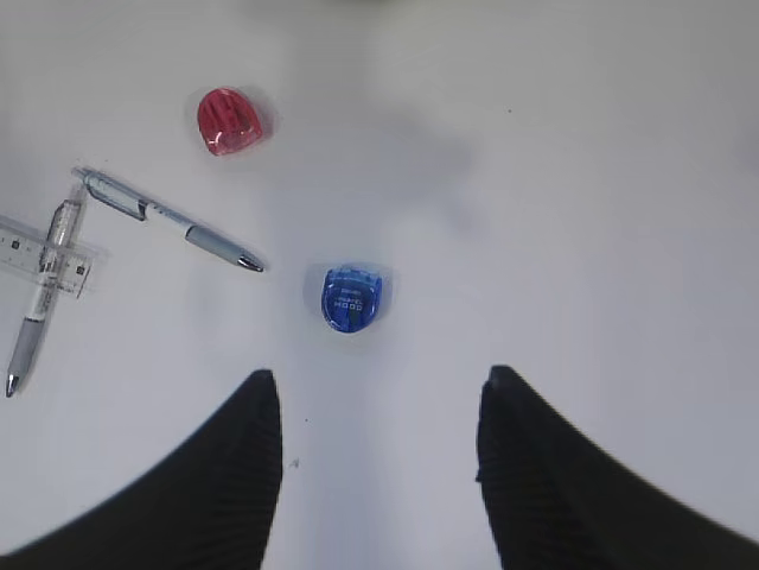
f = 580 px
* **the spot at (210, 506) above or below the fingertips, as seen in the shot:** below
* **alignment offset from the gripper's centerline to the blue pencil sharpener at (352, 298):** 0.4 inches to the left / 4.0 inches down
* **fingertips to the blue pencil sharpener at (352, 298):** 9.8 inches
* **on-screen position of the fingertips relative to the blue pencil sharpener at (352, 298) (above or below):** below
